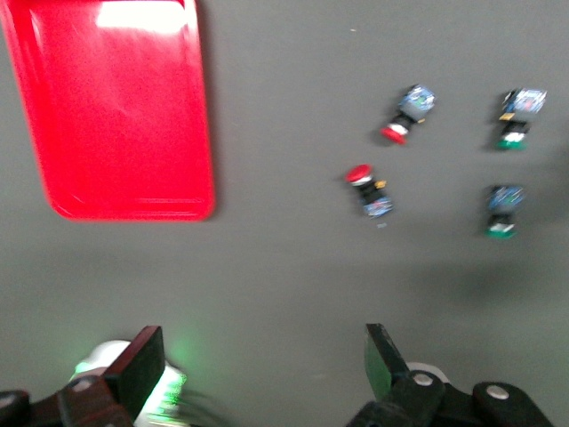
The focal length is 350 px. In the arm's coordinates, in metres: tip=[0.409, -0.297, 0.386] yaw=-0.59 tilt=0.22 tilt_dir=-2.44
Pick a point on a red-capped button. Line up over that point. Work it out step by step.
Red-capped button: pixel (362, 171)
Going straight down, the gripper lands at: (295, 183)
Error right in the picture ≈ 0.099 m
Error up in the picture ≈ 0.023 m
Picture right, in the arm's axes = (cos(yaw), sin(yaw)) = (cos(-0.59), sin(-0.59)) = (0.831, -0.556)
Picture up, in the arm's axes = (-sin(yaw), cos(yaw)) = (0.556, 0.831)
Move = error right × picture right + error up × picture up = 0.099 × (0.831, -0.556) + 0.023 × (0.556, 0.831) = (0.095, -0.036) m
New position = tip + move = (0.409, -0.297) + (0.095, -0.036) = (0.504, -0.333) m
Length of the move = √(0.095² + (-0.036)²) = 0.102 m
Already lined up (within 0.02 m)? 0.102 ≥ 0.02, so no
